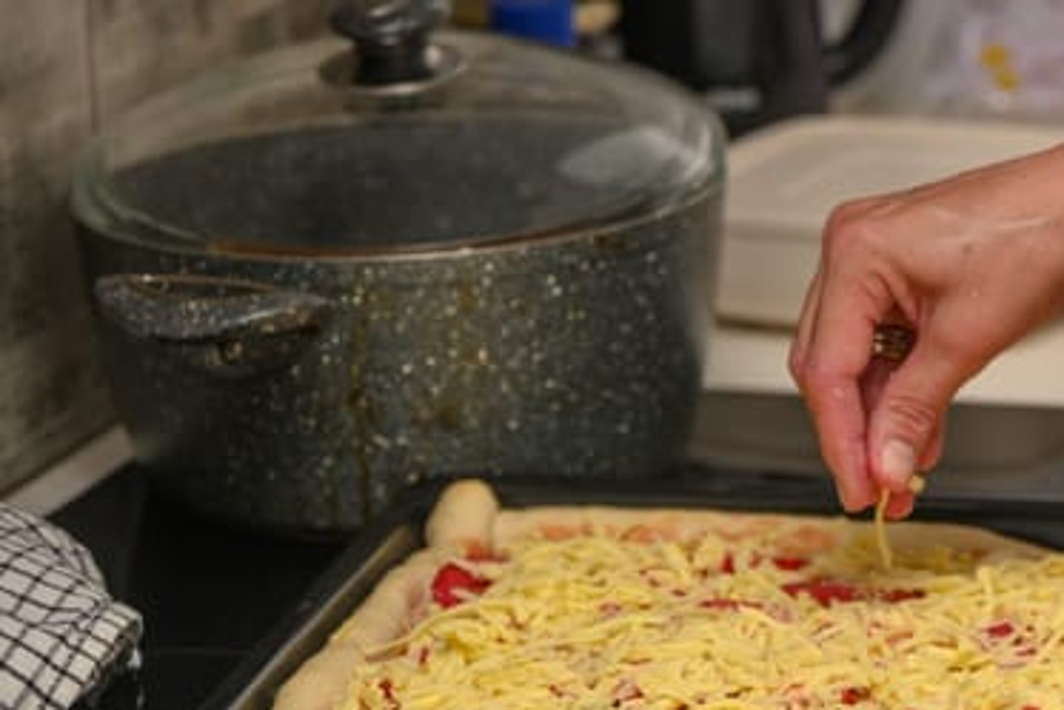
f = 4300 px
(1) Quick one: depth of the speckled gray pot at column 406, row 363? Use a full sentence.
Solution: Relative to the camera, the speckled gray pot at column 406, row 363 sits at a depth of 1.89 metres.
